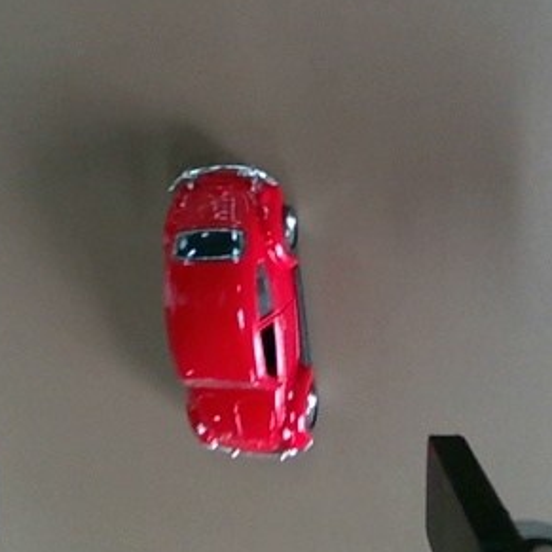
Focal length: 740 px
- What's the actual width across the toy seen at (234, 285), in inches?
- around 1.9 inches
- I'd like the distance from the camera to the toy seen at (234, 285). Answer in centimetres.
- around 23.8 centimetres
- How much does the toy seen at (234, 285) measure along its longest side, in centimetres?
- around 10.4 centimetres
